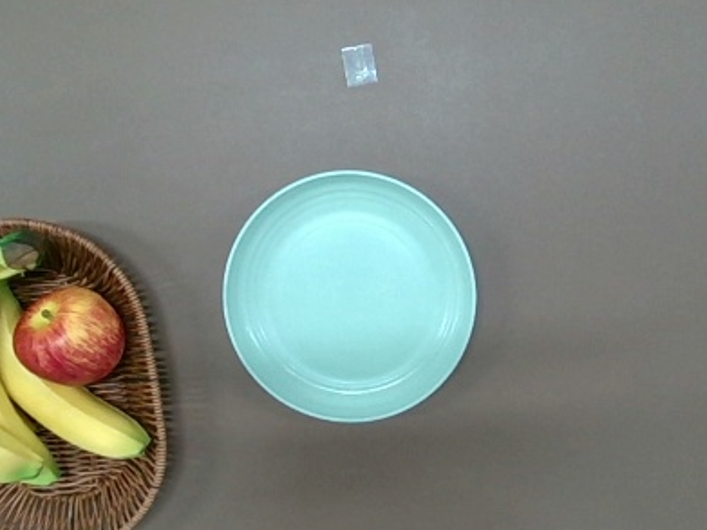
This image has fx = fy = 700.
Which way, up or down in the image, would the mint-green plate near x=351, y=295 have to slide to end up at the wicker basket near x=98, y=498? Format: JSON -> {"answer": "down"}
Is the mint-green plate near x=351, y=295 positioned on the right or on the left of the wicker basket near x=98, y=498, as seen in the image? Format: JSON -> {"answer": "right"}
Quick check: is the mint-green plate near x=351, y=295 too wide for fingers that open to 150 mm? Format: JSON -> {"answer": true}
